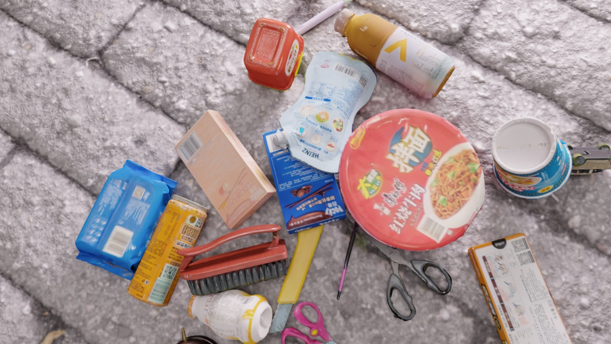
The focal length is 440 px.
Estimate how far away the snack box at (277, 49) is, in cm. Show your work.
Edges: (282, 22), (264, 86)
Physical span parallel to the image plane ~ 10.1 cm
Apparent span = sqrt((282 - 264)**2 + (86 - 22)**2) = 66 px
Distance from the camera = focal length * physical span / apparent span = 440 * 10.1 / 66 = 67.3 cm
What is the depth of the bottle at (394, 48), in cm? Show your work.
Edges: (338, 15), (446, 82)
Physical span parallel to the image plane ~ 19.0 cm
Apparent span = sqrt((446 - 338)**2 + (82 - 15)**2) = 127 px
Distance from the camera = focal length * physical span / apparent span = 440 * 19.0 / 127 = 65.8 cm
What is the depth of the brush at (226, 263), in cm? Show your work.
Edges: (179, 273), (285, 246)
Physical span parallel to the image plane ~ 14.7 cm
Apparent span = sqrt((285 - 179)**2 + (273 - 246)**2) = 109 px
Distance from the camera = focal length * physical span / apparent span = 440 * 14.7 / 109 = 59.3 cm
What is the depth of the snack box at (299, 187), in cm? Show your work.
Edges: (280, 129), (309, 228)
Physical span parallel to the image plane ~ 14.9 cm
Apparent span = sqrt((309 - 280)**2 + (228 - 129)**2) = 103 px
Distance from the camera = focal length * physical span / apparent span = 440 * 14.9 / 103 = 63.7 cm
